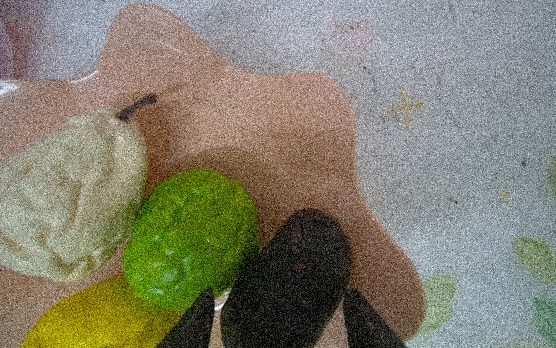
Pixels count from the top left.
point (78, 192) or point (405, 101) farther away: point (405, 101)
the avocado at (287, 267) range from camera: 9.2 centimeters
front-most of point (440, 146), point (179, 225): point (179, 225)
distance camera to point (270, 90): 11.2 centimeters
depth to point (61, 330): 9.5 centimeters
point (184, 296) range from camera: 9.3 centimeters
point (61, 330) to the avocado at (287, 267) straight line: 10.9 centimeters
